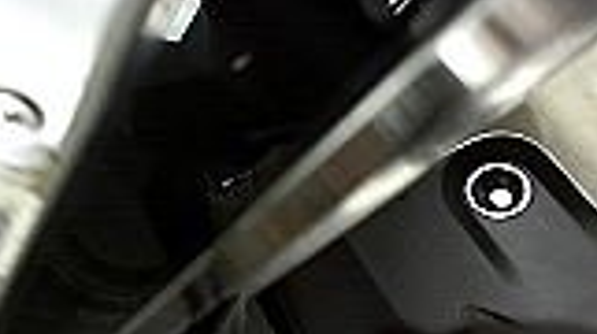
(1) Let me know the depth of pixel (372,79).
Solution: The camera is 10.1cm from pixel (372,79).
(2) Let me know the depth of pixel (528,12).
Solution: The camera is 7.8cm from pixel (528,12).
(3) Let me know the depth of pixel (72,194).
Solution: The camera is 11.7cm from pixel (72,194).
